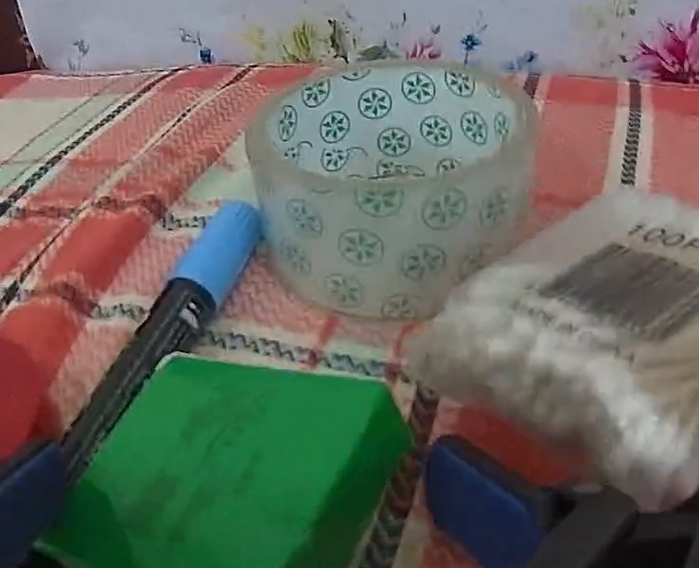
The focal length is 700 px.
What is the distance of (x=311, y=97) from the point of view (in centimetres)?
23.0

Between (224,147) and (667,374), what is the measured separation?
0.207m

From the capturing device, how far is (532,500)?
0.339 feet

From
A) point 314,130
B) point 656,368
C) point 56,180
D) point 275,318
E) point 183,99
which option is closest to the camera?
point 656,368

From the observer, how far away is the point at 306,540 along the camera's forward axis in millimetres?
123

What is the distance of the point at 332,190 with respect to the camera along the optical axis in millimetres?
180

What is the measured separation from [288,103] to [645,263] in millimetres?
127

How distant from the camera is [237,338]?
196 mm

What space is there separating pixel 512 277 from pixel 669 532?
0.076 meters

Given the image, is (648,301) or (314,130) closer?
(648,301)

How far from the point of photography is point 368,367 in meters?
0.183

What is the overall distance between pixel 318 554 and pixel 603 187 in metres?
0.168

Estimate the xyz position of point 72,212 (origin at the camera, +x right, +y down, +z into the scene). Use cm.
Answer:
(-10.7, -2.8, 25.9)

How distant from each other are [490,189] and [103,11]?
326 millimetres

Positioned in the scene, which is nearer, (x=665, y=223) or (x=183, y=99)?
(x=665, y=223)

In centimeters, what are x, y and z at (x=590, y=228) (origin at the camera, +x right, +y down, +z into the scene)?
(5.8, -1.3, 16.1)

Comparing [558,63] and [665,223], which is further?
[558,63]

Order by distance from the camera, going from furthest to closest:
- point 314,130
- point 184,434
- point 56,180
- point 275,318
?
point 56,180, point 314,130, point 275,318, point 184,434

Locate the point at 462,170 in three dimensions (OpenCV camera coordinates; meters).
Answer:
(0.029, -0.028, 0.177)

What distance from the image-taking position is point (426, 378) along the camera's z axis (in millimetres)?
153

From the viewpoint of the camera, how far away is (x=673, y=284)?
0.134 meters

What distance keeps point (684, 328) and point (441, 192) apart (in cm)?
7.3

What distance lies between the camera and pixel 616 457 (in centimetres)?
11.4
